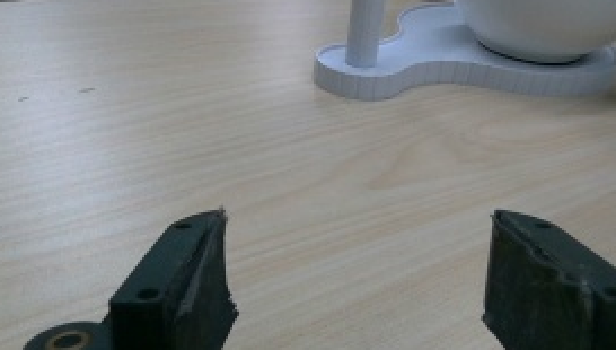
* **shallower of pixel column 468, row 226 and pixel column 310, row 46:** Pixel column 468, row 226
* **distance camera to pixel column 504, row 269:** 3.3 inches
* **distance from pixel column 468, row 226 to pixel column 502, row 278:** 5.0 inches
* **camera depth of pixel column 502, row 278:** 3.3 inches
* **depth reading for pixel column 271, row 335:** 6.0 inches
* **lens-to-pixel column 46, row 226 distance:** 7.4 inches
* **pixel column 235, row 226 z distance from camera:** 7.7 inches
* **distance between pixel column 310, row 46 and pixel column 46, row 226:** 9.6 inches
